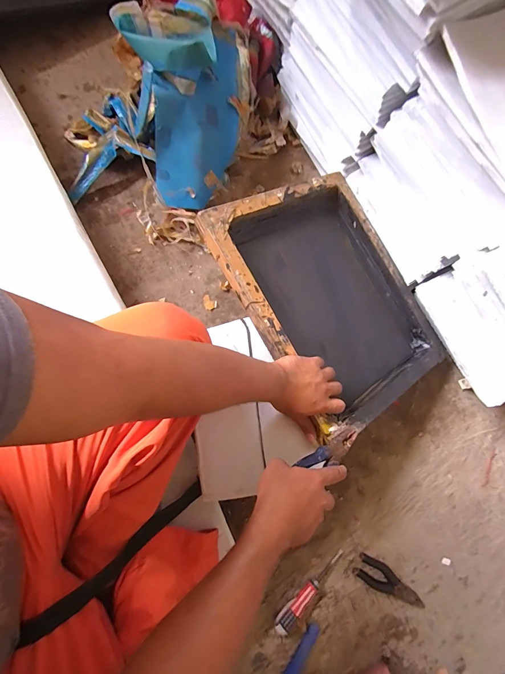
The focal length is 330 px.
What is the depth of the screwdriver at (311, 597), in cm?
63.1
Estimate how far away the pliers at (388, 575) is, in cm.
64.6
